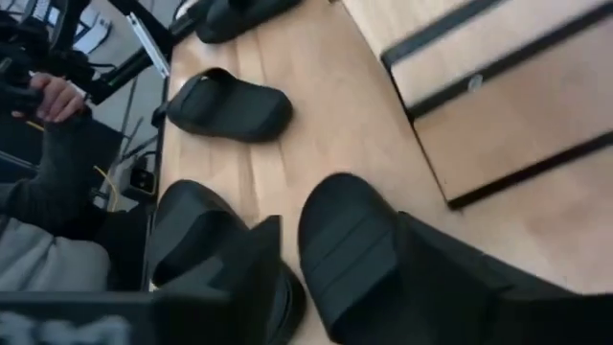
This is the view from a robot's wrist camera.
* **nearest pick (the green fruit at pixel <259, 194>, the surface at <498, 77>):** Green fruit not visible
